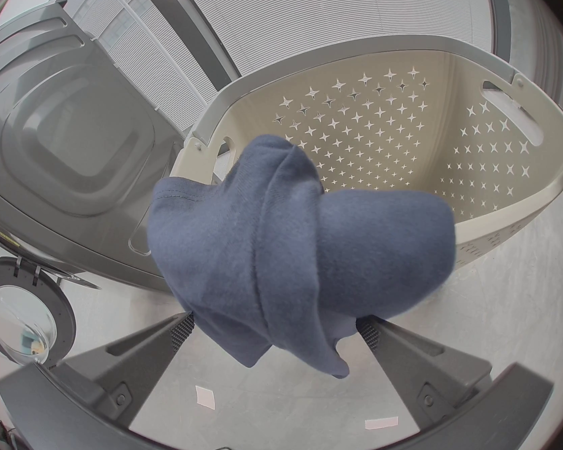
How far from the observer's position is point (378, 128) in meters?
0.257

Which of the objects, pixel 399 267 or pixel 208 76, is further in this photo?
pixel 208 76

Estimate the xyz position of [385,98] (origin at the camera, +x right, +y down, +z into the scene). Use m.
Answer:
(0.161, -0.193, 0.210)

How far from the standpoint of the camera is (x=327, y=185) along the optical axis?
38.5 cm

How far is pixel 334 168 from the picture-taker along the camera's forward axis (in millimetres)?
341

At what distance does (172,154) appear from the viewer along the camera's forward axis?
35.3 cm

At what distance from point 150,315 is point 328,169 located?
0.764m

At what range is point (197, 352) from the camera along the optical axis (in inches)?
15.33

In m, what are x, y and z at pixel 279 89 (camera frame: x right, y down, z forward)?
(0.000, -0.190, 0.208)

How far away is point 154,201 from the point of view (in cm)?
9.4

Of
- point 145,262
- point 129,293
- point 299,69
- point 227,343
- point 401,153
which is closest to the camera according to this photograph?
point 227,343

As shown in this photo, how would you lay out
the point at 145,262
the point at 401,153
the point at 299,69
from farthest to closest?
the point at 401,153 → the point at 145,262 → the point at 299,69

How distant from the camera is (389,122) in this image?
0.244 m

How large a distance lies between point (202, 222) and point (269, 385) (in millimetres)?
428

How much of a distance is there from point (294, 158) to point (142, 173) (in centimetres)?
34.8

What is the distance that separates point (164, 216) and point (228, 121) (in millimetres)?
178

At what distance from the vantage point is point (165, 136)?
1.114 ft

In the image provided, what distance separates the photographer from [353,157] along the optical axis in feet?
1.034

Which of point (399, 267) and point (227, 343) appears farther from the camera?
point (227, 343)

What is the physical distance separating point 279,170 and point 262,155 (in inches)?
0.44

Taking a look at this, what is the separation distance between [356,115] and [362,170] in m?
0.130

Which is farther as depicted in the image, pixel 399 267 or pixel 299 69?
pixel 299 69

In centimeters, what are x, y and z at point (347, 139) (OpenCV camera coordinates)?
(11.8, -15.0, 28.1)
